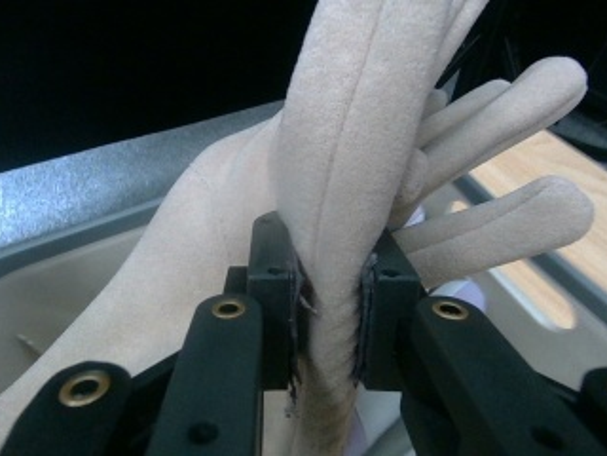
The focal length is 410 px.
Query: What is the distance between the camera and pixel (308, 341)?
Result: 87 millimetres.
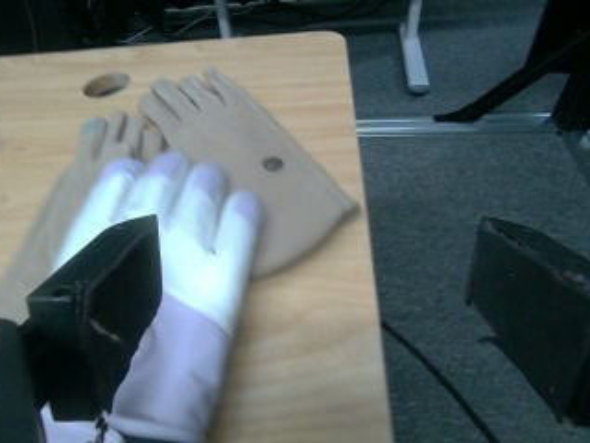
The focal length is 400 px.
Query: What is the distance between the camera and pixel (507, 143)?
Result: 1196 millimetres.
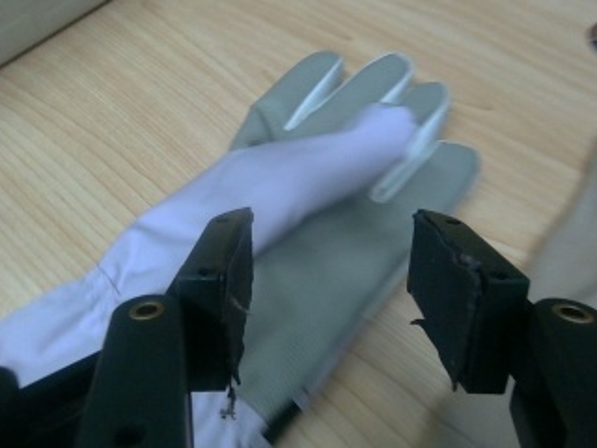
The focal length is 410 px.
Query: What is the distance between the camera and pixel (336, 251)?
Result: 169 millimetres.
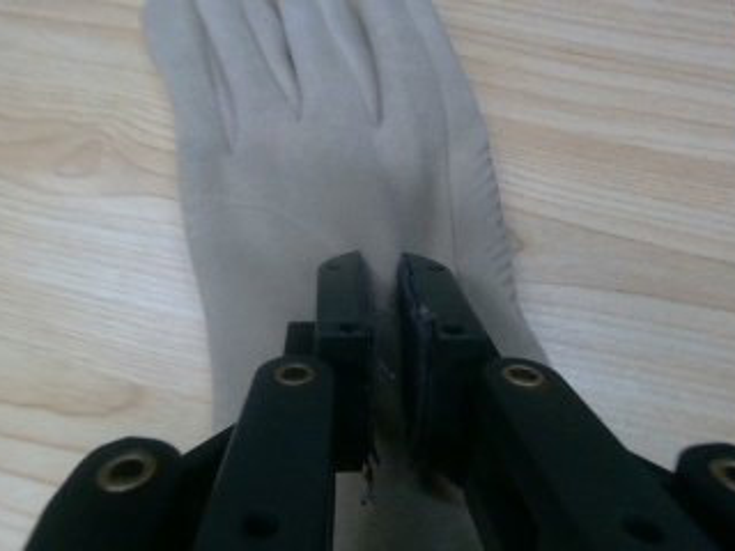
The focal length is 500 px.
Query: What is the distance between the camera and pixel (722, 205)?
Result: 141 millimetres.
